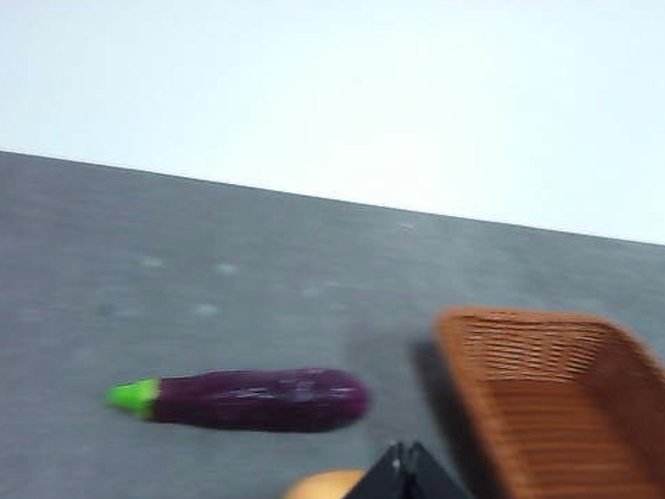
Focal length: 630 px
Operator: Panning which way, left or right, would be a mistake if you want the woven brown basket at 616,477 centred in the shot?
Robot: Left.
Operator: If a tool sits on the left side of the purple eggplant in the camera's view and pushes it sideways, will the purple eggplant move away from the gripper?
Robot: No.
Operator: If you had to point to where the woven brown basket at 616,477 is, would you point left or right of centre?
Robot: Right.
